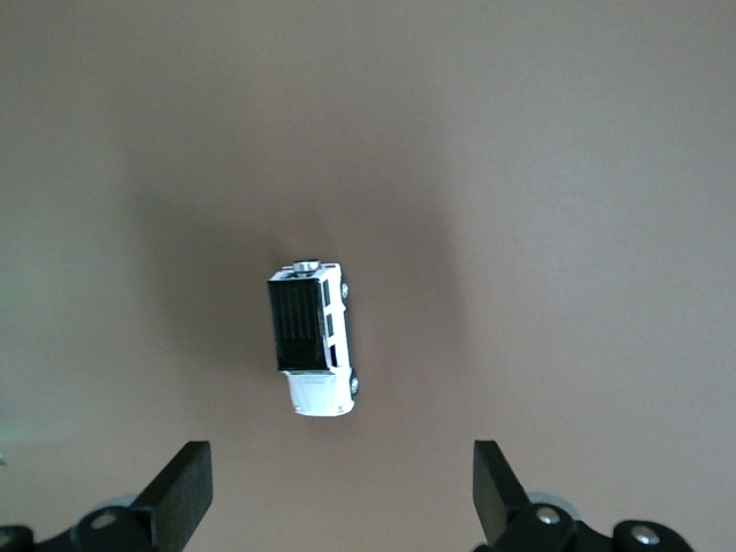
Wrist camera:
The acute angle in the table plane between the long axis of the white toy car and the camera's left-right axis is 84°.
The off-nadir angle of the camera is 16°.
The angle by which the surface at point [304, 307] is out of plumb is 87°.
